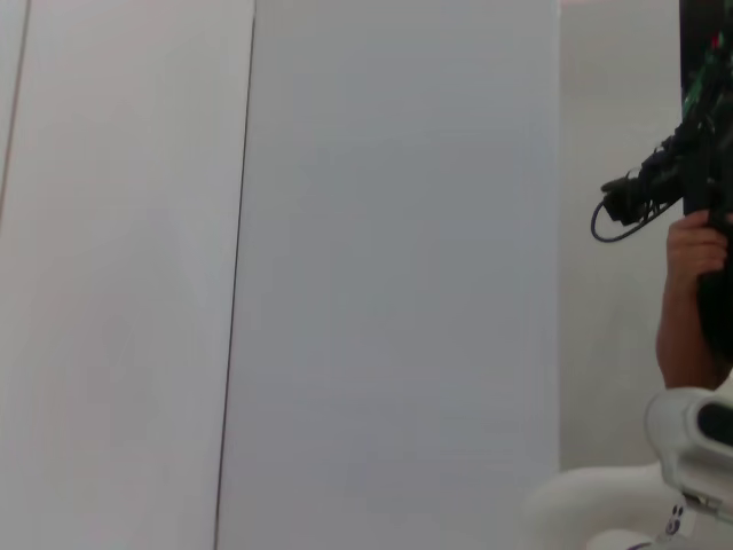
depth of pixel x=622, y=291 (cm):
156.5
depth of pixel x=227, y=265 (cm):
79.9
depth of pixel x=662, y=67 (cm):
168.4
